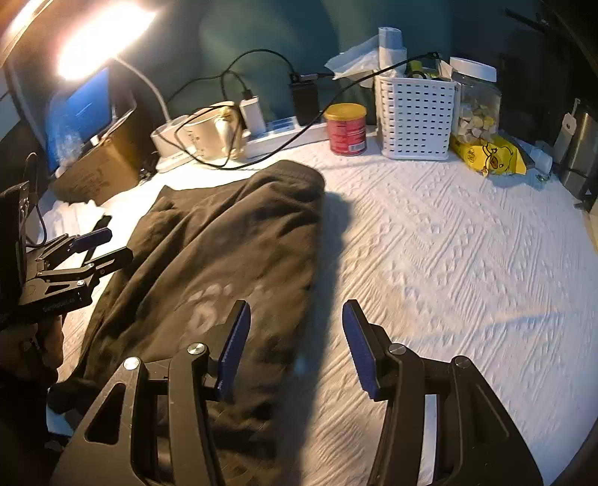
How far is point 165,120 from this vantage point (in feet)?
1.233

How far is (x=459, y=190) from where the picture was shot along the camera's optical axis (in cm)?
21.5

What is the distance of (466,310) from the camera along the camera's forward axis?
0.465ft

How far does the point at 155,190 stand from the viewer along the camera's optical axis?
35.3 cm

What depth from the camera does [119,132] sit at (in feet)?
1.023

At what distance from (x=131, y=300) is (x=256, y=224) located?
0.484 feet

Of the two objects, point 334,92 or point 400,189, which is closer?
point 400,189

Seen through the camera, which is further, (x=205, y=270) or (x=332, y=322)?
(x=205, y=270)

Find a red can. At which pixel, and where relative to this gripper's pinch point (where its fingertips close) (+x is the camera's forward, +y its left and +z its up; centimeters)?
(345, 129), offset (13.5, -6.2, 18.4)

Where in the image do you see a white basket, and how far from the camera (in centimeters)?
(414,112), 21.1 centimeters

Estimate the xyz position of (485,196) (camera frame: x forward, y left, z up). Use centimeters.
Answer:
(20.0, -22.3, 5.7)

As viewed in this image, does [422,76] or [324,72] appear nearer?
[422,76]

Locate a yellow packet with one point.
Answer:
[493, 157]

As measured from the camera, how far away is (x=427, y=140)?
235 millimetres

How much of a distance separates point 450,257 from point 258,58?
36.2cm

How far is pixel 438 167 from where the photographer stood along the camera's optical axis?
0.245 metres

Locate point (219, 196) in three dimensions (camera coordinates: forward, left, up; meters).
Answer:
(0.254, 0.089, 0.056)

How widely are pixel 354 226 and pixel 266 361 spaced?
0.482 feet

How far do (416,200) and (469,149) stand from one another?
0.399 ft

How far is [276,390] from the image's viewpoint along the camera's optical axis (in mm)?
126
